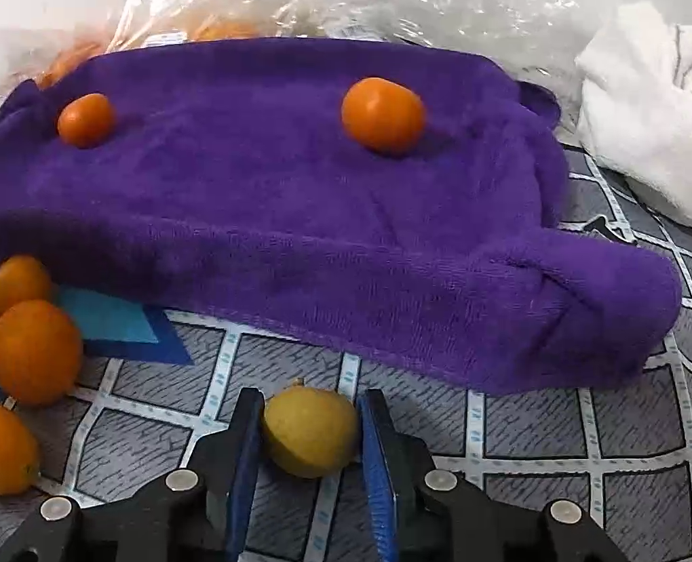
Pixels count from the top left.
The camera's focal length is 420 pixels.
the purple towel located at (275,214) vs the yellow fruit located at (311,430) closest: the yellow fruit
depth reading for the spot at pixel (199,288): 14 cm
depth of the spot at pixel (72,139): 22 cm
farther target (the spot at pixel (72,342), the spot at pixel (412,48)): the spot at pixel (412,48)
the spot at pixel (412,48) distance from the yellow fruit located at (311,430): 25 cm
the spot at pixel (133,341) depth from viewpoint: 14 cm
